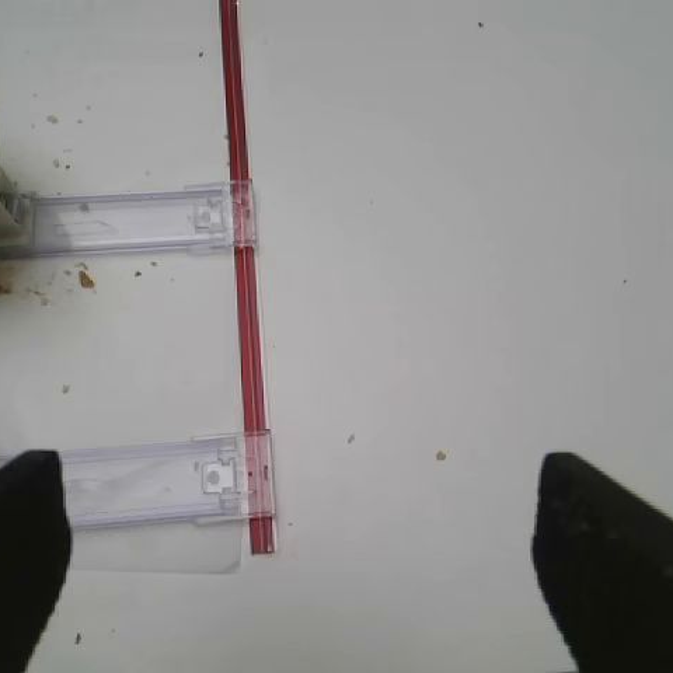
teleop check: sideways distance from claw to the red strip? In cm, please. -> Best guess: 2.7 centimeters to the left.
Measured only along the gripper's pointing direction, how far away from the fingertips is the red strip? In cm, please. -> About 23.6 centimeters along the axis.
